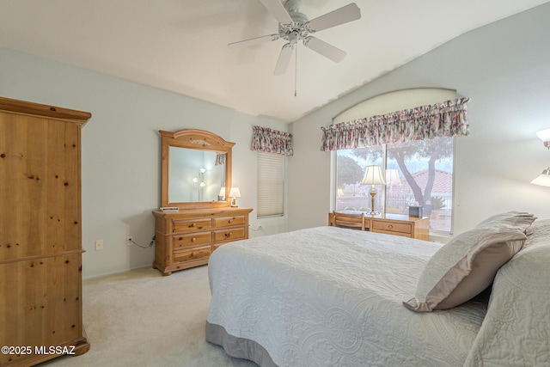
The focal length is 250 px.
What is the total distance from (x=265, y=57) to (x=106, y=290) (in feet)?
10.5

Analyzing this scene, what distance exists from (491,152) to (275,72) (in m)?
2.68

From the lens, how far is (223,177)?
13.4ft

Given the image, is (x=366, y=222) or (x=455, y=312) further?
(x=366, y=222)

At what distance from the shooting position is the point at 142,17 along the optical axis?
229cm

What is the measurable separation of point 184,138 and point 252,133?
1.30m

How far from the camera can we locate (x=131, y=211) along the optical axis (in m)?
3.23

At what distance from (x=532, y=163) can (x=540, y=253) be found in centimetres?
273

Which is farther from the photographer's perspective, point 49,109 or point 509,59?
point 509,59

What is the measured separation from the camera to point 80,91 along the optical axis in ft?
9.37

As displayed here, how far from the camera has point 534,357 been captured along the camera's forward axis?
66cm

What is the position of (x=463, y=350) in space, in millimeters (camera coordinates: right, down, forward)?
(581, 514, 756)

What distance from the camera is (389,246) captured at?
189 cm

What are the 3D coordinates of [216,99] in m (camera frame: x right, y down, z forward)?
(-0.91, -1.32, 3.85)

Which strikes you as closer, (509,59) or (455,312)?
(455,312)

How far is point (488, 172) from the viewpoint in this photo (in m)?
2.90

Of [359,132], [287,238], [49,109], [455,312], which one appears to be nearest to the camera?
[455,312]

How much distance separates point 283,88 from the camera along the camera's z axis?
375 cm

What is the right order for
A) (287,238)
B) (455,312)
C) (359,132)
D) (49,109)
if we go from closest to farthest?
1. (455,312)
2. (49,109)
3. (287,238)
4. (359,132)

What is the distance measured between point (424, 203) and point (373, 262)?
246cm

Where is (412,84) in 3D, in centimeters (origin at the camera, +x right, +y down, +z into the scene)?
(192, -139, 344)

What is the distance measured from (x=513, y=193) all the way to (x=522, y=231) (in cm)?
229

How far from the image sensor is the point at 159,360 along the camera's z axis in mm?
1600
